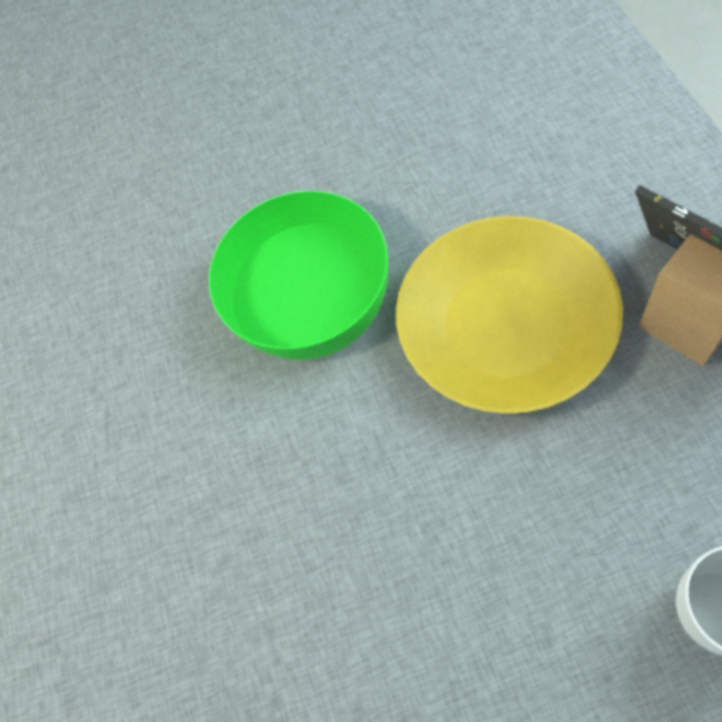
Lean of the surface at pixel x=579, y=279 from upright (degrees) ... 55 degrees
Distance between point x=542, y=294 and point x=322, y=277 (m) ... 0.18 m
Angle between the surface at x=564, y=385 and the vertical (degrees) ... 55 degrees
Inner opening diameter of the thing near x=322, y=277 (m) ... 0.14 m
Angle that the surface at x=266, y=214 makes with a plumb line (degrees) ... 8 degrees
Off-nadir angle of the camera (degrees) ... 26 degrees
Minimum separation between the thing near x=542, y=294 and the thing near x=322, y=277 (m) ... 0.01 m
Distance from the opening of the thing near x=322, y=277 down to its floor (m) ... 0.04 m
